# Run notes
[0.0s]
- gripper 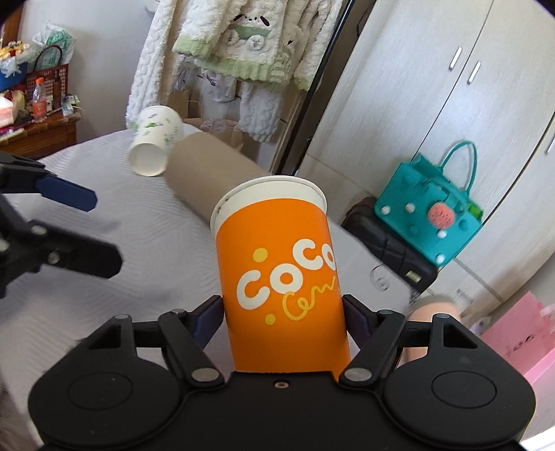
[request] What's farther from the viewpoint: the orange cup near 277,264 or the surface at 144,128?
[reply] the surface at 144,128
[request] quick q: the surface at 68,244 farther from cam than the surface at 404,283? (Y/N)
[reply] N
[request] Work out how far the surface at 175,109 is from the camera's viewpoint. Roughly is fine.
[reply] 1161mm
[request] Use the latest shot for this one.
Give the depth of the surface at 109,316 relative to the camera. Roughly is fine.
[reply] 164mm
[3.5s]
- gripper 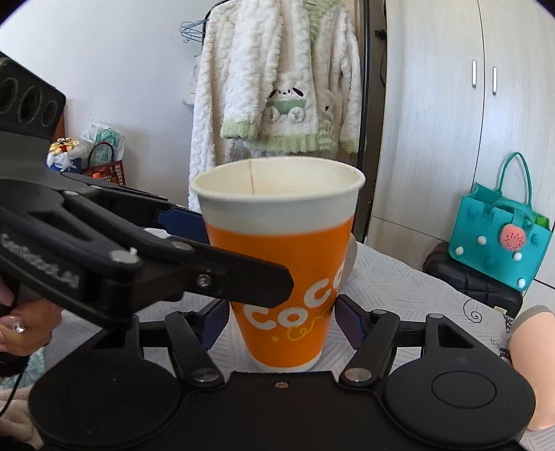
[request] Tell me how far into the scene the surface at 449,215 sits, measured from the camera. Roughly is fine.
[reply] 741mm
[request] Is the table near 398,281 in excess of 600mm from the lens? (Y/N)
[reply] N
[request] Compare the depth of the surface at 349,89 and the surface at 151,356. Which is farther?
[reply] the surface at 349,89
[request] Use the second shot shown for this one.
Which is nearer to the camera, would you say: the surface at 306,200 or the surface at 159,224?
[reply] the surface at 306,200
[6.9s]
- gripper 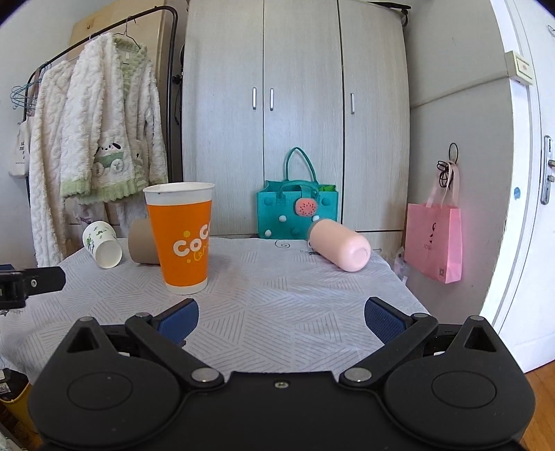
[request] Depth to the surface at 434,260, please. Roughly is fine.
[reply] 820mm
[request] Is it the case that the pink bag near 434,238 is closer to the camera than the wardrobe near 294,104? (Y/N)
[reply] Y
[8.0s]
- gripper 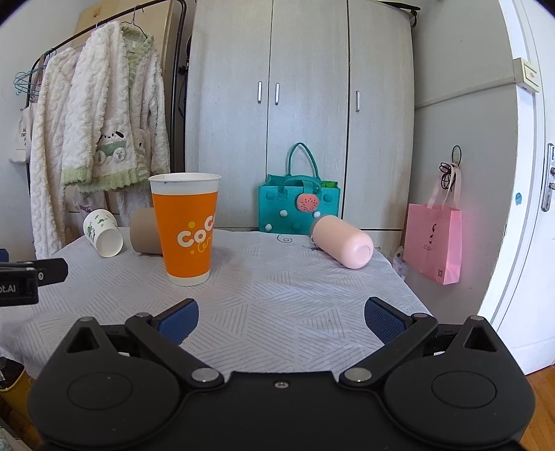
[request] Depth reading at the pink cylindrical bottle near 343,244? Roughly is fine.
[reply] 375mm
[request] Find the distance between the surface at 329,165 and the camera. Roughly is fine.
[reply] 1076mm
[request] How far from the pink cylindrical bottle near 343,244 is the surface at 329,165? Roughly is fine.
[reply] 787mm
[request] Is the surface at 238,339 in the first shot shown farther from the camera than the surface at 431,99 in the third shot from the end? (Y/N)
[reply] N
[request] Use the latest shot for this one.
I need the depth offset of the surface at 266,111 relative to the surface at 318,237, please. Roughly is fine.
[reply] 549mm
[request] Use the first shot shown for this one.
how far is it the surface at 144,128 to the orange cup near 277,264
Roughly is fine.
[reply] 262mm
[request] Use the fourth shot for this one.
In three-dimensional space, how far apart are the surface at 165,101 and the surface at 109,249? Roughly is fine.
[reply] 1028mm
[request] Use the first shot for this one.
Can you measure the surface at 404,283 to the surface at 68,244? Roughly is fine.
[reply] 354mm
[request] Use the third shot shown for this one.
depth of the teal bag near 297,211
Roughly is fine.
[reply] 907mm
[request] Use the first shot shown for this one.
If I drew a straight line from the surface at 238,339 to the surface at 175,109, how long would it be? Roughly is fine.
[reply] 1396mm
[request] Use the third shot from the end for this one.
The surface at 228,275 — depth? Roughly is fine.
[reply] 81mm
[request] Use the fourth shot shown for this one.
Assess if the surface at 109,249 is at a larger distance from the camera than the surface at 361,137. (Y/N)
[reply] N
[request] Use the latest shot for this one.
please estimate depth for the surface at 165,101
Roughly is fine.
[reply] 1053mm
